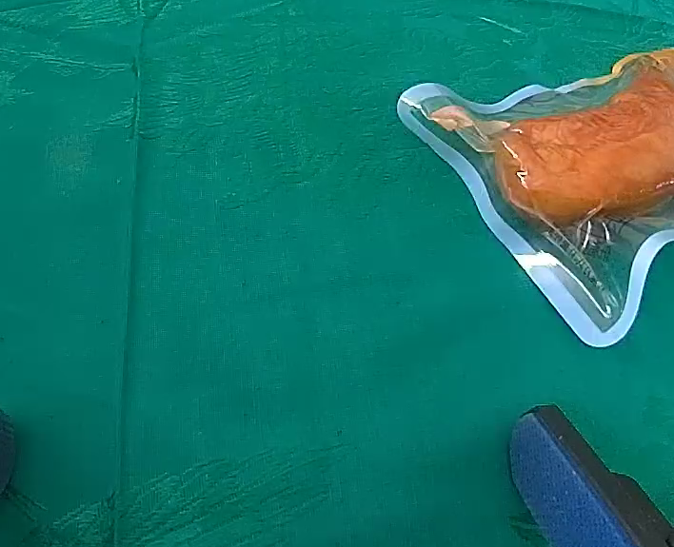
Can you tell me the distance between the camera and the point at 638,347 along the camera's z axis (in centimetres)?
13.2

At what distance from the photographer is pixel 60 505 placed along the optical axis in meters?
0.099

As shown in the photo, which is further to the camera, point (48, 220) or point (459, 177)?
point (459, 177)

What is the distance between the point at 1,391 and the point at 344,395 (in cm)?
7.3

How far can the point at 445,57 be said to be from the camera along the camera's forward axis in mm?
187

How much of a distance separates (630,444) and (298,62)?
0.144m

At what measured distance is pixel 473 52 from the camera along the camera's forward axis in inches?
7.53

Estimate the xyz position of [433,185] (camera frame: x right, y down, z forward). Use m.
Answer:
(0.026, -0.023, 0.153)

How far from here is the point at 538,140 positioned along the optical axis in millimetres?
151

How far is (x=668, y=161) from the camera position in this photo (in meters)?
0.152

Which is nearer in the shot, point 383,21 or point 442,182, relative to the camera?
point 442,182

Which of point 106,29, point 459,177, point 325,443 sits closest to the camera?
point 325,443

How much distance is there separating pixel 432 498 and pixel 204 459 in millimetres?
45

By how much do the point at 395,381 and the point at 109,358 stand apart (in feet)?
0.198

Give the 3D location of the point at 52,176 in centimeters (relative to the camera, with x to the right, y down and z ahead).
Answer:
(-7.5, -2.6, 14.2)

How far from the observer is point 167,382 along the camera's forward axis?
11.6 cm

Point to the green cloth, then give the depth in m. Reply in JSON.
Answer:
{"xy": [252, 178], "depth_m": 0.148}

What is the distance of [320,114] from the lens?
16.4cm
